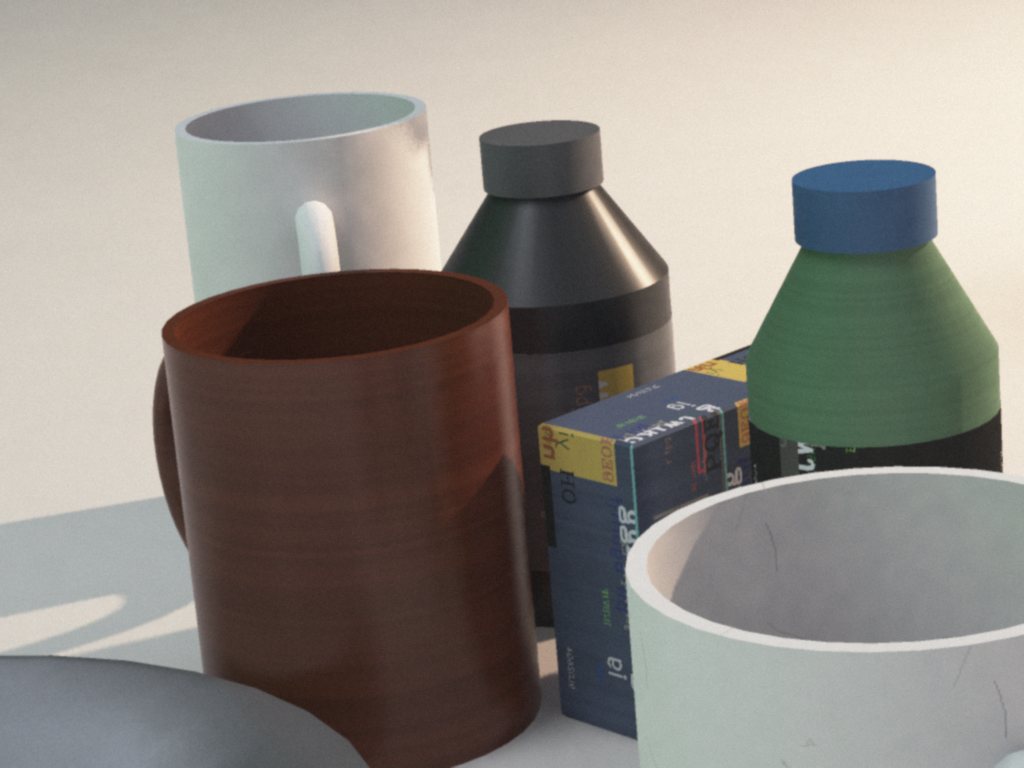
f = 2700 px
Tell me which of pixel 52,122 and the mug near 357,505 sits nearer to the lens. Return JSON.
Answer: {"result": "mug near 357,505"}
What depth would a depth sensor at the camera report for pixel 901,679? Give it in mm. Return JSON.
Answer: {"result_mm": 356}
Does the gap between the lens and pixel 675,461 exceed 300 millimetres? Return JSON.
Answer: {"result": true}
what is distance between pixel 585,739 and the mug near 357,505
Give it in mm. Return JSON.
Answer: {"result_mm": 80}
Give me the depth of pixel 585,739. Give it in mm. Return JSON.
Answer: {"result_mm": 608}
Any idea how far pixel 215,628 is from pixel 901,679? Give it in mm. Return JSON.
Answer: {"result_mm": 274}
